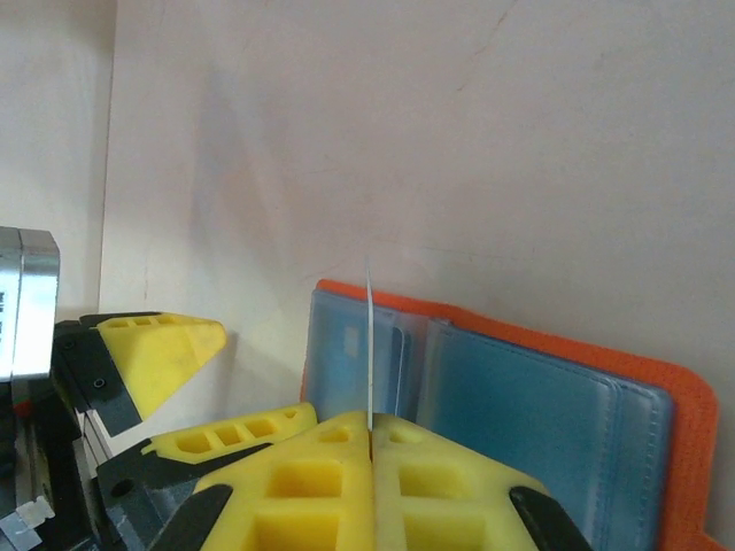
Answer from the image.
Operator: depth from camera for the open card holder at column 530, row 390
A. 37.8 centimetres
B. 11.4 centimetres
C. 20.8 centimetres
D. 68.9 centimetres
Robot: B.
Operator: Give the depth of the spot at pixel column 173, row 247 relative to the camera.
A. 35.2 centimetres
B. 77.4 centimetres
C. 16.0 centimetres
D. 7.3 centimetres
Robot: A.
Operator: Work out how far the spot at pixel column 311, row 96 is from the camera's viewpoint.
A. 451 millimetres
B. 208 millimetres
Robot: B.
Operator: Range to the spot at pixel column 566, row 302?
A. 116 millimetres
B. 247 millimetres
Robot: A.
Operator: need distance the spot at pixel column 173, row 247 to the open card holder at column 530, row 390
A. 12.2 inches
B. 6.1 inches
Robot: A.
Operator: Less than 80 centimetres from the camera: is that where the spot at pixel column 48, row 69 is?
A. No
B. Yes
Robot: B.
